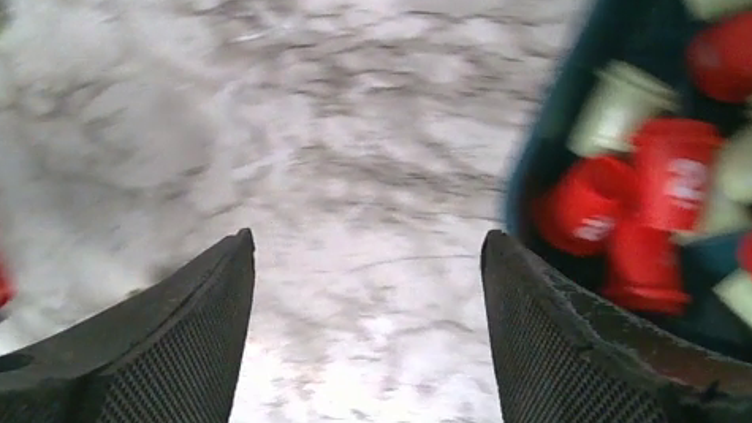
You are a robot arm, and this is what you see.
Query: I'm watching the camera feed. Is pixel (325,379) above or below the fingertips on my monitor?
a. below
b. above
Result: a. below
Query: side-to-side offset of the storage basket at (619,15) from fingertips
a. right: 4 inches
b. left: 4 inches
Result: a. right: 4 inches
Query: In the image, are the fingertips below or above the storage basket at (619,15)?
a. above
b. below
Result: b. below
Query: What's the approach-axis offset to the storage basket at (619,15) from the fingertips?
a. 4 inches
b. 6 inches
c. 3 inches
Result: b. 6 inches
